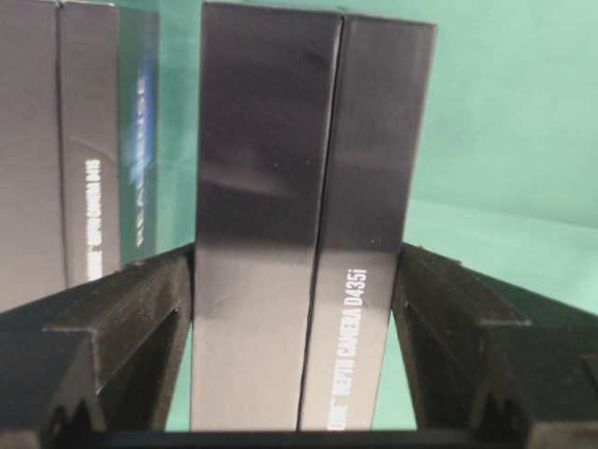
depth from camera for the point at (359, 137)
13.8 cm.
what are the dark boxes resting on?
They are lying on a pale green surface.
Need the farther of the point at (67, 281) and the long black cardboard box @ (308, 224) from the camera.
The point at (67, 281).
how far is it the long black cardboard box @ (308, 224) to the point at (453, 285)
4.1 cm.
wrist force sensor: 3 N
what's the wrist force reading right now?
The wrist force sensor reads 3 N.
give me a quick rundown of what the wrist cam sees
Two long dark boxes with printed labels lie on a pale green surface, one near the middle and one cut off at the left edge. Black gripper fingers come in from the left and right at the bottom, on either side of the middle box. The view is a bit blurry.
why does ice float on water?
Ice is less dense than liquid water, so it floats.
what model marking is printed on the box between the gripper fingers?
D435i
